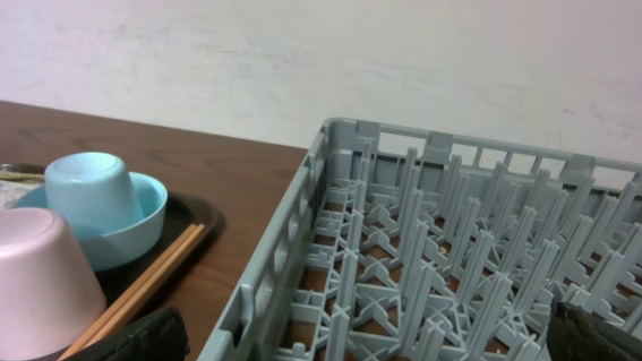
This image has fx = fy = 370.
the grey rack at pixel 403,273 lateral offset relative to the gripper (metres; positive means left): -0.040
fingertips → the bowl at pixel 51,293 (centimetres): 24.5
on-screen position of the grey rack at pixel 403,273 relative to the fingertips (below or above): above
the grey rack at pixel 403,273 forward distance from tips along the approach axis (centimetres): 21.1
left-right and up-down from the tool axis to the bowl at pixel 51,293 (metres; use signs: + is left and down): 0.200, 0.081
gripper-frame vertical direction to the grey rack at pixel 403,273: down
